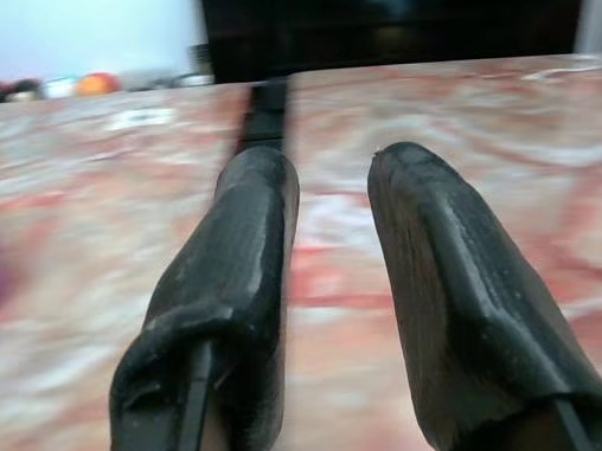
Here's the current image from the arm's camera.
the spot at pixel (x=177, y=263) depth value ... 6.9 cm
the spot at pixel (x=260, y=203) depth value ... 7.1 cm
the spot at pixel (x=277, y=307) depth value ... 6.6 cm
